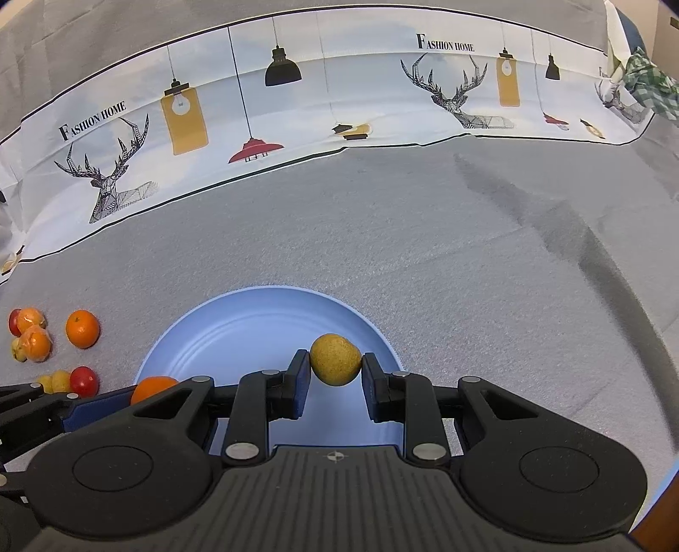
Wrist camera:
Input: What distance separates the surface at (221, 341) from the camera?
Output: 0.242 meters
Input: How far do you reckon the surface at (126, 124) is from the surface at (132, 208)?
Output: 0.165 meters
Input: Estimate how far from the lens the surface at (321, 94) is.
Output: 0.453 meters
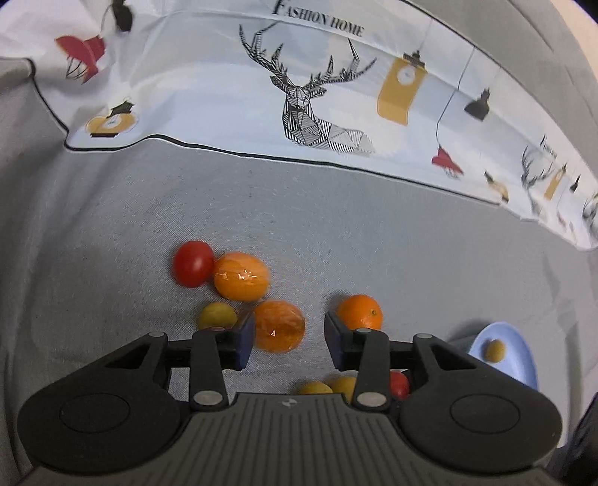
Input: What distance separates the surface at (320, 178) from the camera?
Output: 0.289 meters
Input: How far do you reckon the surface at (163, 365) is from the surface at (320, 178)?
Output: 0.250 meters
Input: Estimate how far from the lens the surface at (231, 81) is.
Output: 0.306 meters
